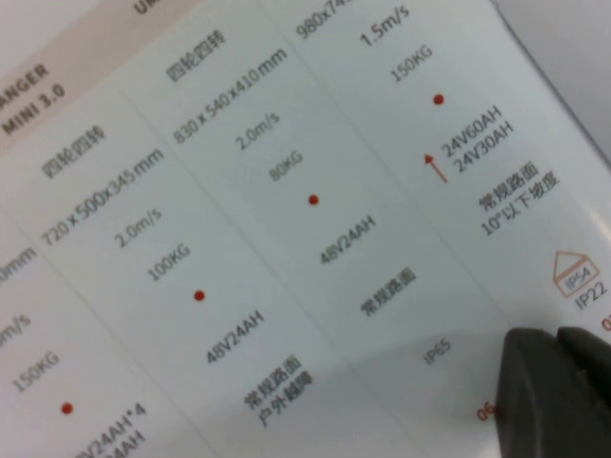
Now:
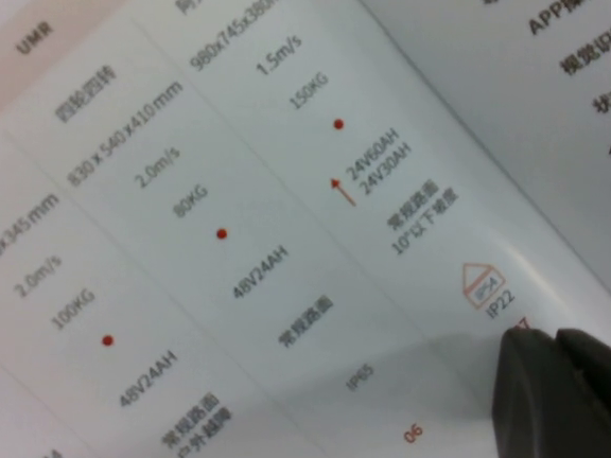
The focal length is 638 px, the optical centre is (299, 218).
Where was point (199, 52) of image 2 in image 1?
[306, 20]
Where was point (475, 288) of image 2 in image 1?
[566, 277]
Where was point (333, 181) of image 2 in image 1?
[427, 157]
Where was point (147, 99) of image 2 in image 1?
[253, 64]
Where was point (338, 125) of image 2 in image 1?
[438, 101]
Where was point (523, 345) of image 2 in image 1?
on the gripper
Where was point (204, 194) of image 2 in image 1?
[299, 160]
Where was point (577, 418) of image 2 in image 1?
on the gripper
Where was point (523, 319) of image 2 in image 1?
out of view
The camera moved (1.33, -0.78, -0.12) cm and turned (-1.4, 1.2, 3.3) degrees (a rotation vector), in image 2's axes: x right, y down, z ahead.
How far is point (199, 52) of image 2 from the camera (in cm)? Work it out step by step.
Match in image 1: (306, 20)
Lens distortion: small
Corrected for the turn = (306, 20) rotated by (1.4, -1.2, -3.3) degrees = (281, 3)
Disparity in x = 281 - 199 = 82 px
Pixels from centre = 281 - 299 = -18 px
Depth = (focal length * move right - pixels from centre * move ahead) / disparity = (638 * 1.33 - (-18) * (-0.12)) / 82 = (848.54 - 2.16) / 82 = 846.38 / 82 = 10.3 cm
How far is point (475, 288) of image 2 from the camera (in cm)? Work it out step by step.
Match in image 1: (566, 277)
Lens distortion: small
Corrected for the turn = (566, 277) rotated by (1.4, -1.2, -3.3) degrees = (552, 246)
Disparity in x = 552 - 475 = 77 px
Pixels from centre = 552 - 299 = 253 px
Depth = (focal length * move right - pixels from centre * move ahead) / disparity = (638 * 1.33 - 253 * (-0.12)) / 77 = (848.54 - (-30.36)) / 77 = 878.9 / 77 = 11.4 cm
